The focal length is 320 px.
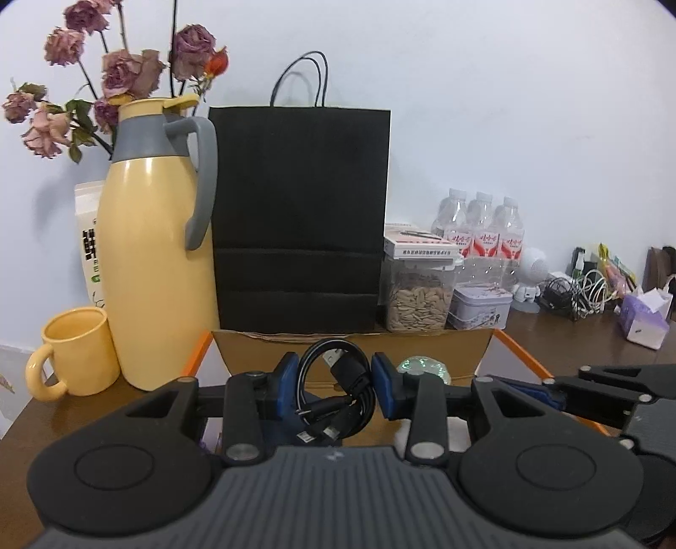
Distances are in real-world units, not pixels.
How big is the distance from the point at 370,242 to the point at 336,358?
300mm

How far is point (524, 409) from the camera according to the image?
0.08 m

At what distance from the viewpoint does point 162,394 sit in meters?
0.09

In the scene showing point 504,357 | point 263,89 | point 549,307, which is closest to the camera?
point 504,357

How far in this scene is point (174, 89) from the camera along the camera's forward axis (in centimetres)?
29.5

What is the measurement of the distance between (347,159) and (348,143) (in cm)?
2.2

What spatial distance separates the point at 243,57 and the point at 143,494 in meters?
0.58

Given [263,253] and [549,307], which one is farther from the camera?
[549,307]

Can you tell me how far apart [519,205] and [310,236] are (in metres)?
0.46

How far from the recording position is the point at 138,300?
0.885 feet

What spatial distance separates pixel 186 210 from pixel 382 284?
1.042 feet

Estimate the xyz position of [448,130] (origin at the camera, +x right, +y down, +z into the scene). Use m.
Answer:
(0.209, -0.281, 0.511)

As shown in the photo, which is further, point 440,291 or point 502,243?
point 502,243

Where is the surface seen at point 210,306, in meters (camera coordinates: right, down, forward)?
(-0.140, 0.027, 0.331)

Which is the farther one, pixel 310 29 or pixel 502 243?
pixel 502 243

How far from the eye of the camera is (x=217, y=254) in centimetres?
42.0

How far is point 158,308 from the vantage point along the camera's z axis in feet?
0.92

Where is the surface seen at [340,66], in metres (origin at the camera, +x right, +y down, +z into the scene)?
(0.007, -0.371, 0.452)

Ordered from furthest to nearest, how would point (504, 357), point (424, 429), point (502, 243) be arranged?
point (502, 243) → point (504, 357) → point (424, 429)

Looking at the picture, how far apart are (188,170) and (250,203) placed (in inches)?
5.14

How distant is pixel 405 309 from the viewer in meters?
0.47

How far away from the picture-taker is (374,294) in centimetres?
46.1

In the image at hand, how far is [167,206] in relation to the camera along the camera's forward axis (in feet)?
0.86
